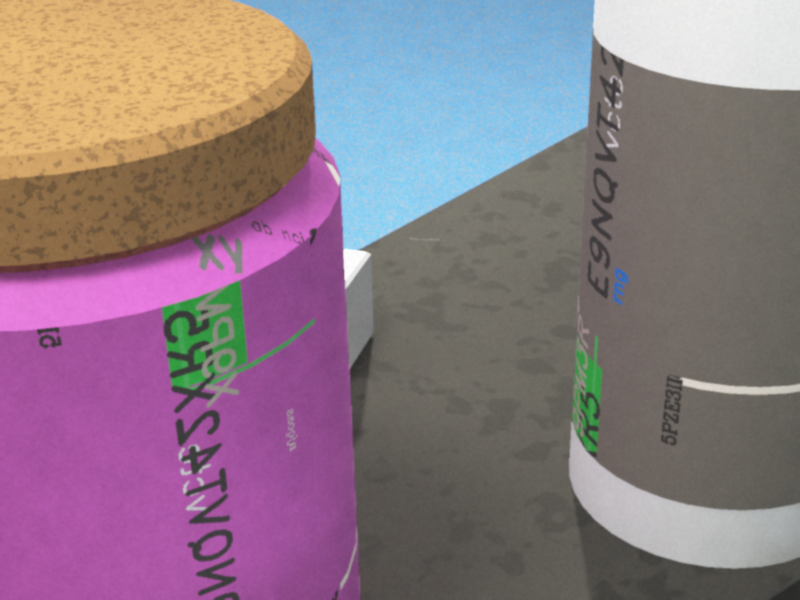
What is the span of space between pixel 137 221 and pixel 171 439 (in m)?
0.030

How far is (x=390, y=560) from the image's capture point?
0.866 feet

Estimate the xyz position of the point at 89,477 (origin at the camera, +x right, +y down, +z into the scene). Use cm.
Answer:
(-3.9, 2.3, 16.2)

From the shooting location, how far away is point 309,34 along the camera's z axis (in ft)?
8.561

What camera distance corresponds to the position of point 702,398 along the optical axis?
242 mm

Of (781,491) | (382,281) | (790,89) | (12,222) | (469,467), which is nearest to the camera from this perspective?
(12,222)

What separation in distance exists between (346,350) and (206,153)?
50 millimetres

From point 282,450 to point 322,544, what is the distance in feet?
0.078

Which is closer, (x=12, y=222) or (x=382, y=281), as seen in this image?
(x=12, y=222)

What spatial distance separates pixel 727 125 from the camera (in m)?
0.215

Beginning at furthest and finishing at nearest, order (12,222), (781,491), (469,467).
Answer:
(469,467) → (781,491) → (12,222)

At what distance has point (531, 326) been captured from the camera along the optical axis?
34.5 cm

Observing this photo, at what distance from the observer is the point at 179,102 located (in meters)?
0.159

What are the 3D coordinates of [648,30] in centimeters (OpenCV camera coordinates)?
(4.2, -4.6, 21.7)

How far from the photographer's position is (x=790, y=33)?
0.205m

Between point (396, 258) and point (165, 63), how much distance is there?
213mm

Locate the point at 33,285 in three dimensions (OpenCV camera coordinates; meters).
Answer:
(-0.044, -0.002, 0.152)

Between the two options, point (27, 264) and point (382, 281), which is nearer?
point (27, 264)

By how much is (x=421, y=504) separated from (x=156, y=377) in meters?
0.131

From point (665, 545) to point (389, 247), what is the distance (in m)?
0.154

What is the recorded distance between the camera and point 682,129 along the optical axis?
219 millimetres

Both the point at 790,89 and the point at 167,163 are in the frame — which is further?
the point at 790,89

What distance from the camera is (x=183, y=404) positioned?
16.2cm
